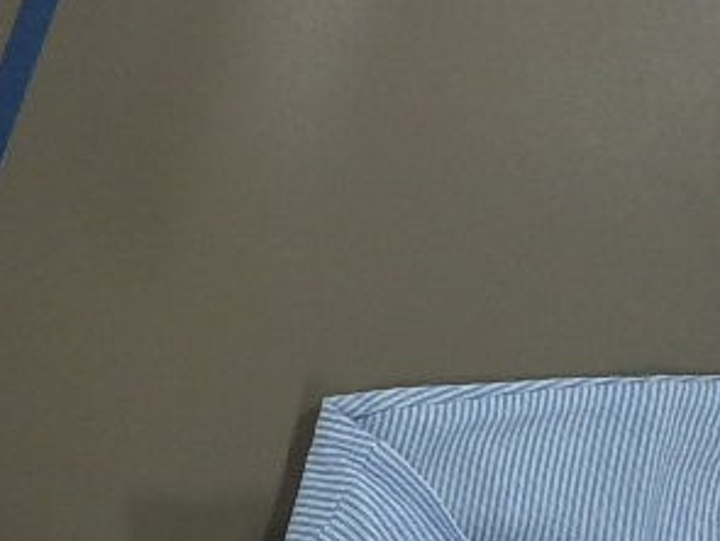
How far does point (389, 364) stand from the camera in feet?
1.112

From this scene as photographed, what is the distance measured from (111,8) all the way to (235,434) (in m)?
0.134

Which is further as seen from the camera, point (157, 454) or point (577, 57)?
point (577, 57)

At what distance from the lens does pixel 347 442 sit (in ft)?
1.063

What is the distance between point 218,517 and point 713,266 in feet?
0.578

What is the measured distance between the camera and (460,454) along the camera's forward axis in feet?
1.107

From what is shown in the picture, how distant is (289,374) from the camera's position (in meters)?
0.333

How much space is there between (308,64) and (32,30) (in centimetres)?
8.3

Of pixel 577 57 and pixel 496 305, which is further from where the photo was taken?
pixel 577 57

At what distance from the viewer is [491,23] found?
369 millimetres

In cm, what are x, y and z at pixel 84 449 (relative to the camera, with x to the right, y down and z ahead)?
(-7.7, 5.0, 31.6)

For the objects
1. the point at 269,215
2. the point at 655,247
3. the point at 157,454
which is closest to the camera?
the point at 157,454

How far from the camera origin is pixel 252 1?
35.4 cm

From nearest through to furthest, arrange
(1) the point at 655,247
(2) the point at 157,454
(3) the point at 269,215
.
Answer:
(2) the point at 157,454 → (3) the point at 269,215 → (1) the point at 655,247

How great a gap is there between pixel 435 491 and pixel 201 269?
0.311ft

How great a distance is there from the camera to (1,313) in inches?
12.57

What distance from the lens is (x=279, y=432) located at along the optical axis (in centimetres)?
32.9

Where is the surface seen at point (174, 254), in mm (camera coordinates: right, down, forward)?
(-54, -5, 333)

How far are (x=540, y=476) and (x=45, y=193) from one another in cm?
16.9

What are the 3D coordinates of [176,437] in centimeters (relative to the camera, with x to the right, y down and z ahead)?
(-5.2, 4.8, 32.2)

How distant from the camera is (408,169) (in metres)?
0.353

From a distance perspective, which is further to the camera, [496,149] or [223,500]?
[496,149]
